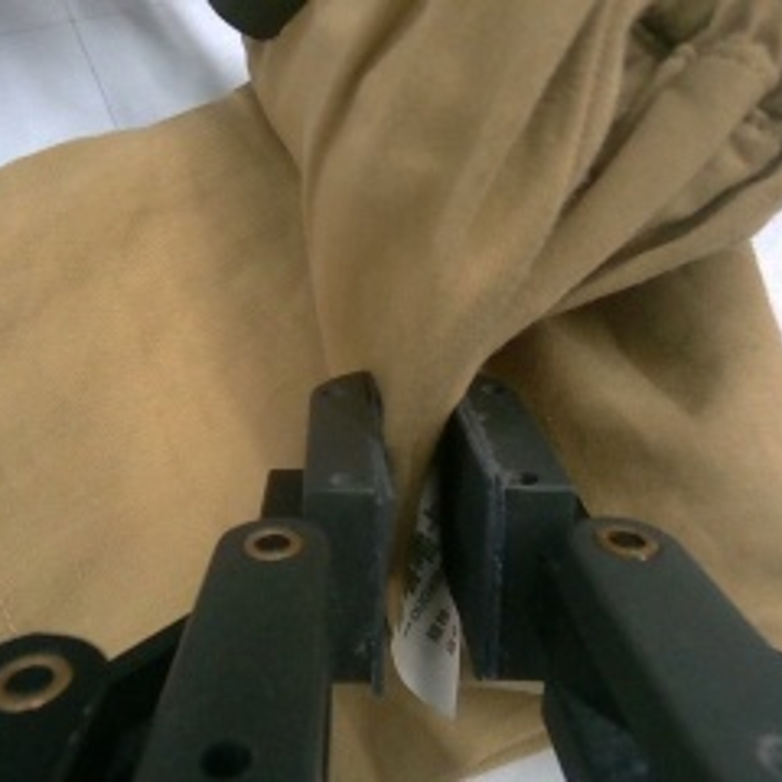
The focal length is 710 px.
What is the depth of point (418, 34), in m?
0.09
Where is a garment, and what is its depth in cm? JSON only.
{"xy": [57, 356], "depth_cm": 14.8}
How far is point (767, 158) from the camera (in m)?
0.08
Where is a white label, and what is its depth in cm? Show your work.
Position in the image: (431, 627)
Endpoints: (426, 483), (426, 705)
Span in the image = 705 - 483 = 222 px
Real span ≈ 2.8 cm
Distance from the camera = focal length * real span / span in the image = 710 * 2.8 / 222 = 9.0 cm
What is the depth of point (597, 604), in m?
0.06
